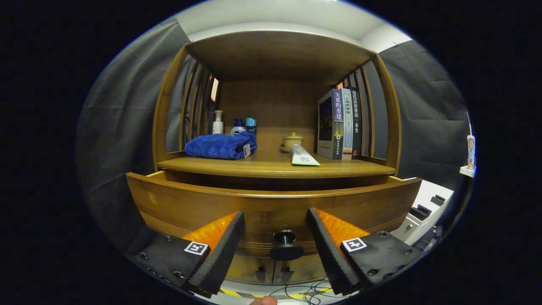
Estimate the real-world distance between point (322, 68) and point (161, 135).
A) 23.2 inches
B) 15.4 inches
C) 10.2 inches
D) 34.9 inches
A
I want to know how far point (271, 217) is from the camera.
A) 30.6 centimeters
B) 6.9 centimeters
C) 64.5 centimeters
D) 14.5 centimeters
D
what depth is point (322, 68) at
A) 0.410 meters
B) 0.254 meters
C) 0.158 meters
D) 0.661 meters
A
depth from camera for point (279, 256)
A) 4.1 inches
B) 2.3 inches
A
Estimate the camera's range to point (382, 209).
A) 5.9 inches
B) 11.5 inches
A
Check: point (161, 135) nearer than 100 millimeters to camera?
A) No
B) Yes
A
